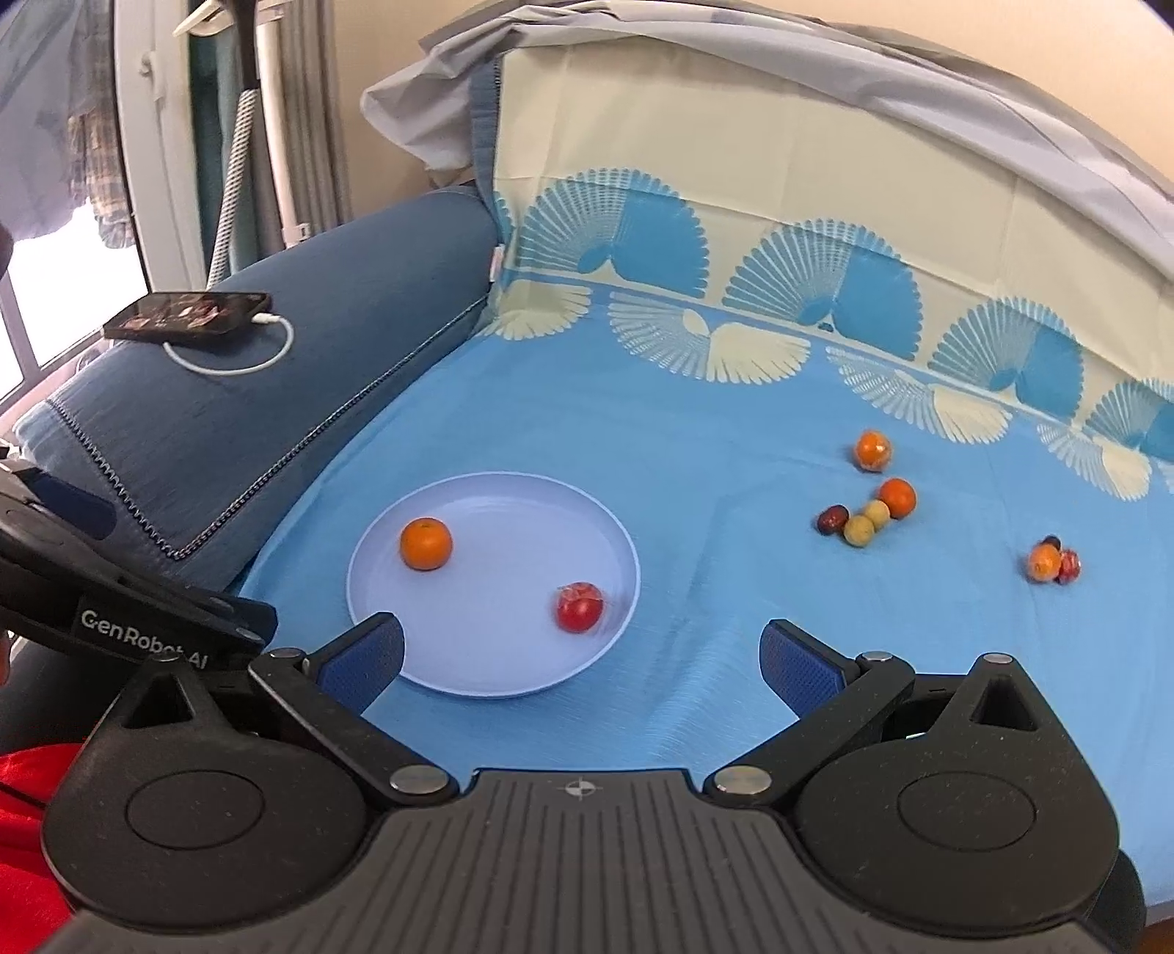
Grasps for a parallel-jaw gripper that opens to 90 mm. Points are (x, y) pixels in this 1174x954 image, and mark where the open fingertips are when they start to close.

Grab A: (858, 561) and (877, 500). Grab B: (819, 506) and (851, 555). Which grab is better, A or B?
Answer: B

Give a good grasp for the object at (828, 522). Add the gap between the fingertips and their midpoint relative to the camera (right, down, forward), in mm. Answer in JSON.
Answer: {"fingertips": [[812, 500], [888, 552]], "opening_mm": 83, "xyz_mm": [226, 27, 426]}

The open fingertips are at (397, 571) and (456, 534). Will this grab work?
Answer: Yes

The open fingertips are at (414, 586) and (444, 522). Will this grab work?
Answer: Yes

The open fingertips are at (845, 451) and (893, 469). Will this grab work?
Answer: Yes

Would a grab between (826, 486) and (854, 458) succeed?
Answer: No

